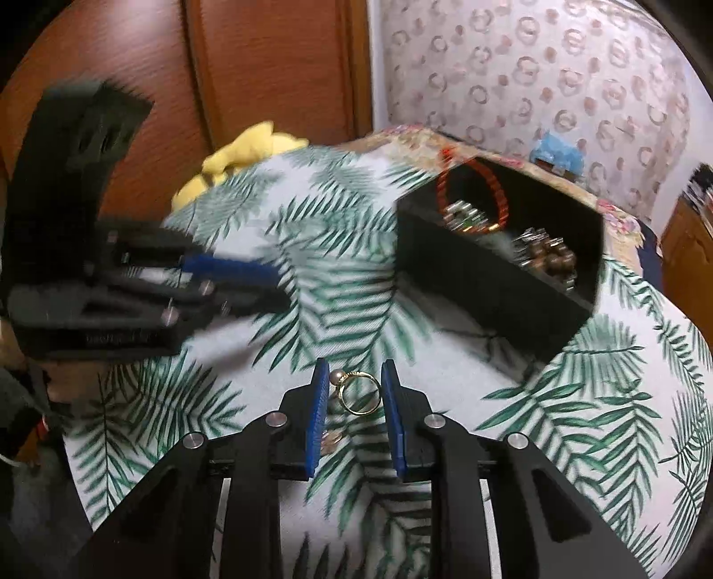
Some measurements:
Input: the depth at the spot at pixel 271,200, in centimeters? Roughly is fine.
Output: 28
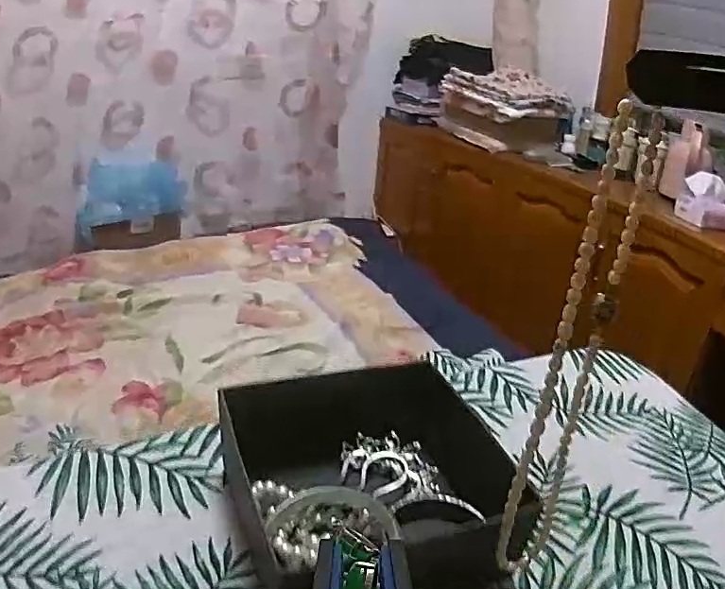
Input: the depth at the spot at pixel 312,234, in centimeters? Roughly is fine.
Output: 151
